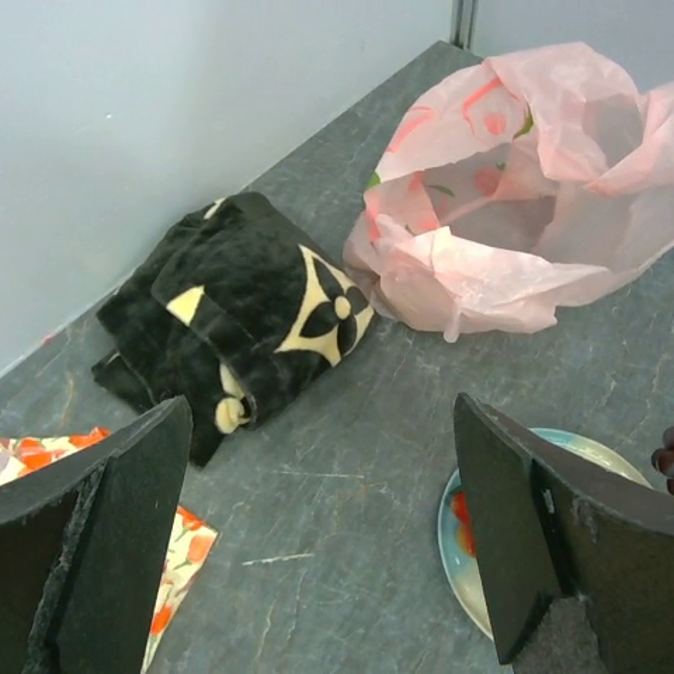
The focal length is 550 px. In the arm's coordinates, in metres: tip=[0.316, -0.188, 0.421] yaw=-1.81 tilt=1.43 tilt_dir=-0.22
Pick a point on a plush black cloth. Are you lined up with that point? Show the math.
Plush black cloth: at (236, 312)
Going straight down, the gripper lands at: (385, 594)
Offset right in the image ~ -0.136 m
Offset up in the image ~ 0.260 m
Image right, in the arm's axes = (cos(yaw), sin(yaw)) = (cos(-1.81), sin(-1.81)) = (-0.237, -0.972)
Image up, in the arm's axes = (-sin(yaw), cos(yaw)) = (0.972, -0.237)
Move = offset right * image right + offset up * image up = -0.136 * (-0.237, -0.972) + 0.260 * (0.972, -0.237) = (0.285, 0.071) m
New position = tip + move = (0.316, -0.188) + (0.285, 0.071) = (0.601, -0.117) m
Length of the move = sqrt(0.285**2 + 0.071**2) = 0.294 m
Lined up (within 0.02 m)? 0.294 >= 0.02, so no
